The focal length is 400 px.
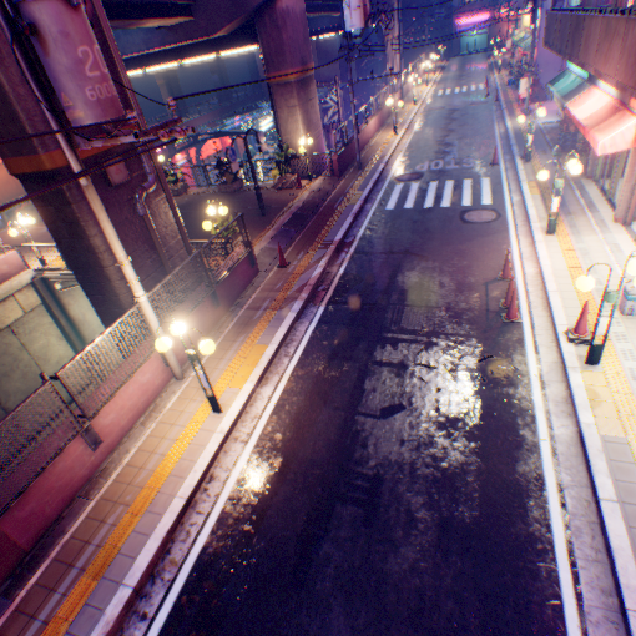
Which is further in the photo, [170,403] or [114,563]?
[170,403]

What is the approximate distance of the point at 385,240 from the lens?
560 inches

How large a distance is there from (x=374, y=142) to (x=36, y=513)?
2540cm

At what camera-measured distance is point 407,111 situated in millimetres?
32637

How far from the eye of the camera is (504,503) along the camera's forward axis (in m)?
6.17

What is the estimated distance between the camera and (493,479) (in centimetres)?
650

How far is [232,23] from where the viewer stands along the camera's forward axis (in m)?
17.4

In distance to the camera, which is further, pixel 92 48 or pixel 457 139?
pixel 457 139

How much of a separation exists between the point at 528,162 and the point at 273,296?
13.7m

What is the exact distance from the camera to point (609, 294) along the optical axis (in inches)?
270

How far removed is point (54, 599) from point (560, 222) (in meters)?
15.2

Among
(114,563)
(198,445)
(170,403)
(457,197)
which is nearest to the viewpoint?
(114,563)

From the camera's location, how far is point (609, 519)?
5.56 meters

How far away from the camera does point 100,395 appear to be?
25.9ft

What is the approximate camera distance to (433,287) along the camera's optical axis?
11.3 m

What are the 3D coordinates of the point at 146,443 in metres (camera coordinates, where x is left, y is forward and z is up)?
(3.45, 8.05, -2.50)

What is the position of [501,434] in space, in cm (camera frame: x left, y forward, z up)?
(-324, 713, -205)

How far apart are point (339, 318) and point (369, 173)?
1223 cm

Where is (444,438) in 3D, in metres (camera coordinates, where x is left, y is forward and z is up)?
(-2.27, 7.26, -2.15)

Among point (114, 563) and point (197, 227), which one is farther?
point (197, 227)

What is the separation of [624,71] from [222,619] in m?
11.6

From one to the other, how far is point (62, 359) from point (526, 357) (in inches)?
739

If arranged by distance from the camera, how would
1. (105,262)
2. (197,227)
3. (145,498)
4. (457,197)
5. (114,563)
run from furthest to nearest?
(197,227)
(457,197)
(105,262)
(145,498)
(114,563)
